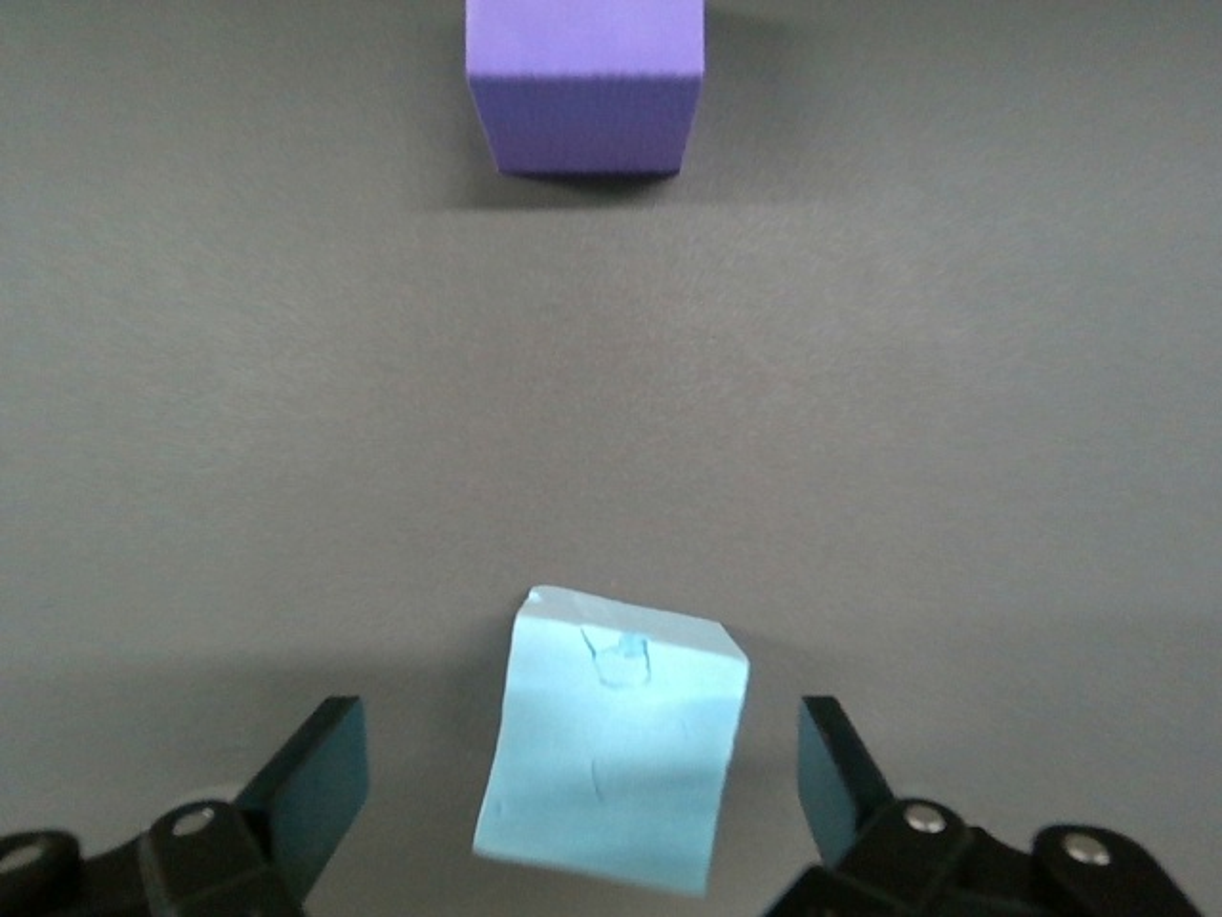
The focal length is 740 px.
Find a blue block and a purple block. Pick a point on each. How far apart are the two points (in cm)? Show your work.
Blue block: at (611, 767), depth ~ 17.9 cm
Purple block: at (585, 86), depth ~ 19.5 cm
Gap in the image plane ~ 17.4 cm
Depth gap = 19.5 - 17.9 = 1.6 cm
Total distance = sqrt(gap in the image plane**2 + depth gap**2) = sqrt(17.4**2 + 1.6**2) = 17.5 cm
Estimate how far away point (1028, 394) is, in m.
0.25
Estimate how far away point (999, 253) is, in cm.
25.0
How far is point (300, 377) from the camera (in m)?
0.24
